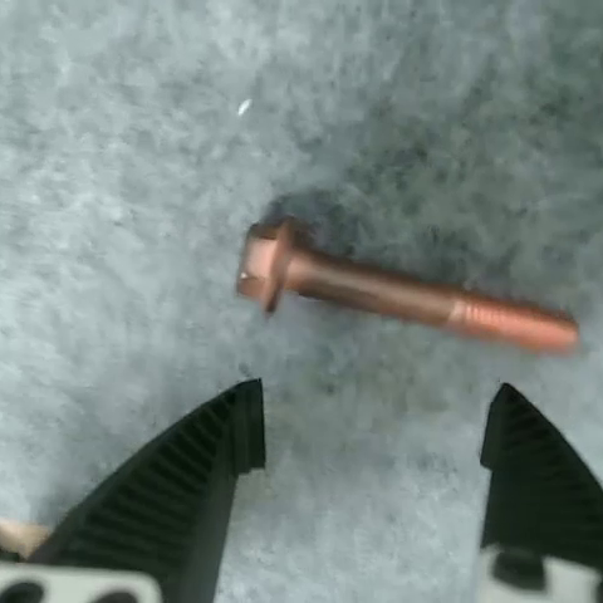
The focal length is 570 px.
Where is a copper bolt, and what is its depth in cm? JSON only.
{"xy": [400, 295], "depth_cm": 12.0}
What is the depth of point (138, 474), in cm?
9.7
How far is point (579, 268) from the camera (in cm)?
12.3
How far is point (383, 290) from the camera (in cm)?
12.0
